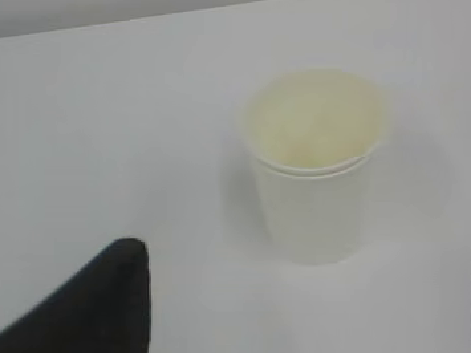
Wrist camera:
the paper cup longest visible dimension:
9.9 centimeters.
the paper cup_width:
5.5 centimeters.
